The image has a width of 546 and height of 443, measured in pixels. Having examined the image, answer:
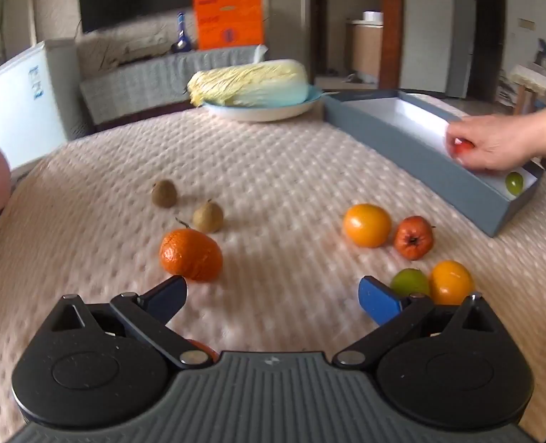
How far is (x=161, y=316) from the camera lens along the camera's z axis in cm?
11.0

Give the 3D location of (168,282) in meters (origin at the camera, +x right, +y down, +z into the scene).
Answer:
(-0.052, 0.031, 0.123)

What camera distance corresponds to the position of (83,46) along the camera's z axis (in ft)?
4.24

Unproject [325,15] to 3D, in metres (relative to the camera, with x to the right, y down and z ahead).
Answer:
(0.677, -2.659, 2.619)

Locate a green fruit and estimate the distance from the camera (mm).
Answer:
(409, 282), 134 mm

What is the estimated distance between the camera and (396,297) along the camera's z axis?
10.1cm

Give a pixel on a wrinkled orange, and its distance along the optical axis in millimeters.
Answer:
[191,255], 152 millimeters

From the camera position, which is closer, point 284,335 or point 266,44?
point 284,335

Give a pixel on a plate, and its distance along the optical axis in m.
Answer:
(263, 112), 0.356 m

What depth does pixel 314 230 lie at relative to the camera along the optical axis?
0.669 feet

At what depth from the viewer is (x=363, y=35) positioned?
2546 mm

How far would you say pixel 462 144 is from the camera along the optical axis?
23.3 cm

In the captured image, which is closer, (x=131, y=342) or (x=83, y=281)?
(x=131, y=342)

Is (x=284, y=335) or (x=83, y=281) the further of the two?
(x=83, y=281)

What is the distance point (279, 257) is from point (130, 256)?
0.12 meters

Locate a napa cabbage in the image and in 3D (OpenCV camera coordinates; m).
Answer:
[251, 84], at (-0.034, -0.213, 0.375)

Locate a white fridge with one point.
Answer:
[21,107]

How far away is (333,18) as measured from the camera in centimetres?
266.9

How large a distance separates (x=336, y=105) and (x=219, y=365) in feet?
1.22

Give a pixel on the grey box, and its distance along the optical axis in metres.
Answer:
(416, 153), 0.246 metres

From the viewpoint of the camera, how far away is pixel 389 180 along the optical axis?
25.5 cm

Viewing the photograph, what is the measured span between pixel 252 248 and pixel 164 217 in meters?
0.09

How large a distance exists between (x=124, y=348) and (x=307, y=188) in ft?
0.70
